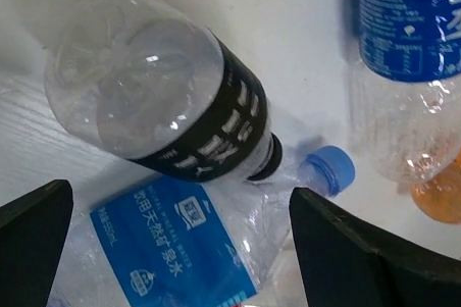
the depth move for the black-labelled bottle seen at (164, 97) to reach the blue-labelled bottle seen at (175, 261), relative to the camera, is farther
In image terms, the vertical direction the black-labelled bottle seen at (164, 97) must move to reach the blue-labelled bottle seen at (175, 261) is down.
